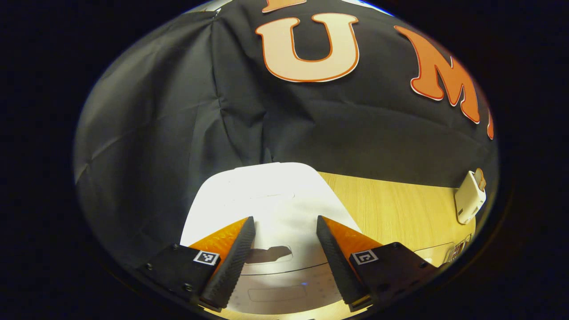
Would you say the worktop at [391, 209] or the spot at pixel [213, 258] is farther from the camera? the worktop at [391, 209]
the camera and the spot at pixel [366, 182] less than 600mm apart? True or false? true
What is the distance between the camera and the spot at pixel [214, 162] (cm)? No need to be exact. ~43cm
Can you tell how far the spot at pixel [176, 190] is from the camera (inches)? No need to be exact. ~16in
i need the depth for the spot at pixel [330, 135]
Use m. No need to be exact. ~0.29m
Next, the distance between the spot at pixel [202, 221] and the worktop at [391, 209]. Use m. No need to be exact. ~0.42m
